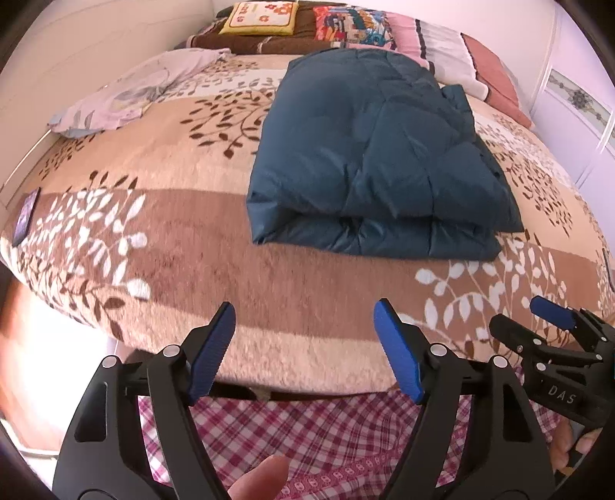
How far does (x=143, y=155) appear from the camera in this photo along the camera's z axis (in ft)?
0.916

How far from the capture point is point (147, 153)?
0.282 meters

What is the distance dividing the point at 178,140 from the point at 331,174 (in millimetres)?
285

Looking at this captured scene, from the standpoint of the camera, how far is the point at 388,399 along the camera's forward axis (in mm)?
210

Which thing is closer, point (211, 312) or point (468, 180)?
point (468, 180)

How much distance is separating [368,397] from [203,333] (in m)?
0.212

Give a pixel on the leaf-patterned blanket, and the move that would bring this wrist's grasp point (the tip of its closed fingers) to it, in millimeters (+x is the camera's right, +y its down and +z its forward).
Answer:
[161,246], offset (-139, -36, 71)

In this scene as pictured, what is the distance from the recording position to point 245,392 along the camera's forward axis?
0.172m

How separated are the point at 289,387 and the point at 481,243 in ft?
0.738

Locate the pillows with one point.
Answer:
(346,27)

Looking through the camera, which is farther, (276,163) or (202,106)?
(202,106)

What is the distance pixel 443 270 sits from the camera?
215mm

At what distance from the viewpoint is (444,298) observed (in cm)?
20.1

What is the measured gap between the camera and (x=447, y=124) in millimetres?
155

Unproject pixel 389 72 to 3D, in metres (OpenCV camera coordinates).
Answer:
(0.091, -0.187, 0.186)

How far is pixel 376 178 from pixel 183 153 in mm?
265

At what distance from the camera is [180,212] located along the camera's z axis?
0.223 meters

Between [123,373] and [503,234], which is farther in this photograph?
[503,234]

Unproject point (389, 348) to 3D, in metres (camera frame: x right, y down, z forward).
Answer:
(0.037, 0.043, 0.090)
